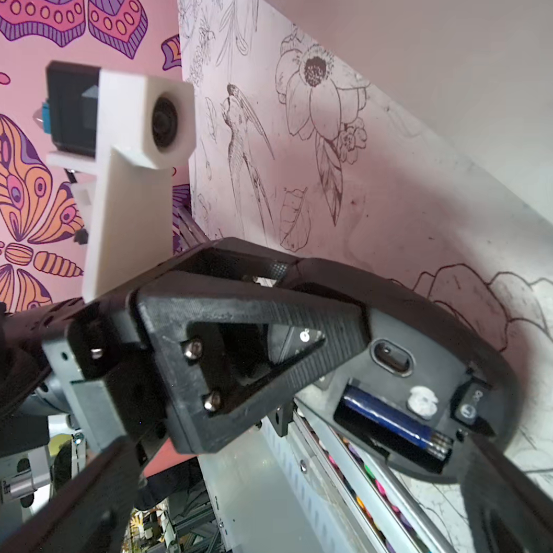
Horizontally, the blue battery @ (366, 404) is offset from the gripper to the right.
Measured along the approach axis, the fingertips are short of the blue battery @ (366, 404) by 3 cm.
